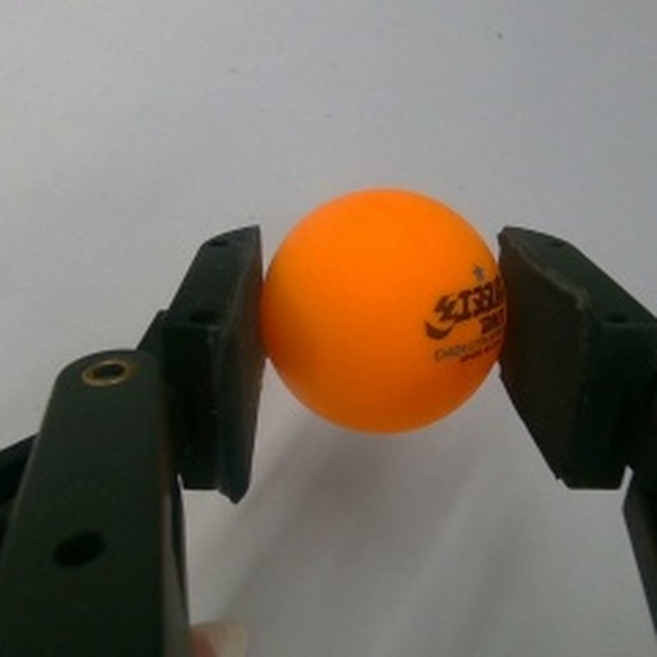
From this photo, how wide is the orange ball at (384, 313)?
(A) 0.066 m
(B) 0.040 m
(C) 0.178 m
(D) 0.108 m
B
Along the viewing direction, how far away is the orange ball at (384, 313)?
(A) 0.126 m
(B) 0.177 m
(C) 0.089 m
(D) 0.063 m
C
